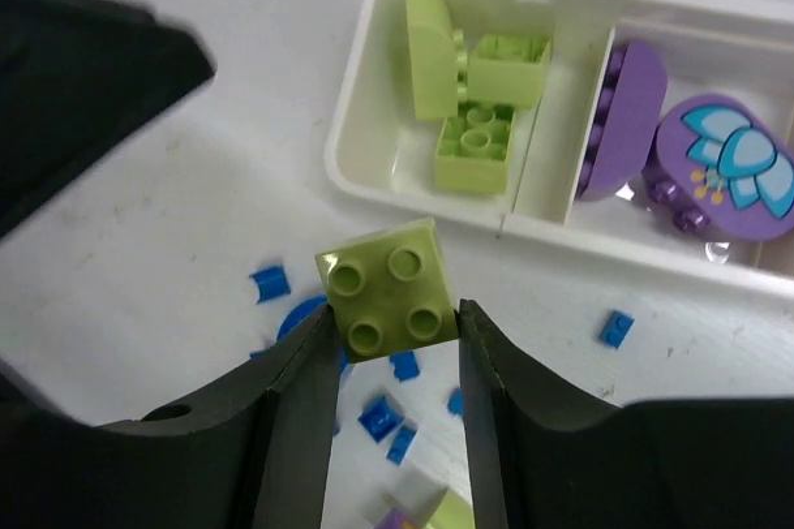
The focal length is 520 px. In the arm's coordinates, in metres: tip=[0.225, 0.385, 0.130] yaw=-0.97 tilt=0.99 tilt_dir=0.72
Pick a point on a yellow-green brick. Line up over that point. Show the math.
Yellow-green brick: pixel (385, 284)
Spot straight below the gripper: (400, 312)
Gap right in the image ≈ -0.001 m
Gap up in the image ≈ 0.008 m
Image right, in the arm's axes = (cos(yaw), sin(yaw)) = (cos(-0.97), sin(-0.97)) = (0.565, -0.825)
Image up, in the arm's axes = (-sin(yaw), cos(yaw)) = (0.825, 0.565)
Move = gap right × image right + gap up × image up = -0.001 × (0.565, -0.825) + 0.008 × (0.825, 0.565) = (0.006, 0.005) m
New position = tip + move = (0.225, 0.385) + (0.006, 0.005) = (0.231, 0.390) m
Length of the move = √(0.006² + 0.005²) = 0.008 m
Lined up before the move (within 0.02 m)? 0.008 < 0.02, so yes
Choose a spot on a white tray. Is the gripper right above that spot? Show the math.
White tray: pixel (762, 52)
Spot straight below the gripper: (400, 312)
Gap right in the image ≈ 0.128 m
Gap up in the image ≈ 0.094 m
Image right, in the arm's axes = (cos(yaw), sin(yaw)) = (cos(-0.97), sin(-0.97)) = (0.565, -0.825)
Image up, in the arm's axes = (-sin(yaw), cos(yaw)) = (0.825, 0.565)
Move = gap right × image right + gap up × image up = 0.128 × (0.565, -0.825) + 0.094 × (0.825, 0.565) = (0.150, -0.052) m
New position = tip + move = (0.225, 0.385) + (0.150, -0.052) = (0.375, 0.333) m
Length of the move = √(0.150² + (-0.052)²) = 0.159 m
Lined up (within 0.02 m)? 0.159 ≥ 0.02, so no
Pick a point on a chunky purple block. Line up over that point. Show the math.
Chunky purple block: pixel (631, 98)
Spot straight below the gripper: (400, 312)
Gap right in the image ≈ 0.080 m
Gap up in the image ≈ 0.082 m
Image right, in the arm's axes = (cos(yaw), sin(yaw)) = (cos(-0.97), sin(-0.97)) = (0.565, -0.825)
Image up, in the arm's axes = (-sin(yaw), cos(yaw)) = (0.825, 0.565)
Move = gap right × image right + gap up × image up = 0.080 × (0.565, -0.825) + 0.082 × (0.825, 0.565) = (0.113, -0.020) m
New position = tip + move = (0.225, 0.385) + (0.113, -0.020) = (0.338, 0.365) m
Length of the move = √(0.113² + (-0.020)²) = 0.115 m
Lined up before the move (within 0.02 m)? 0.115 ≥ 0.02, so no
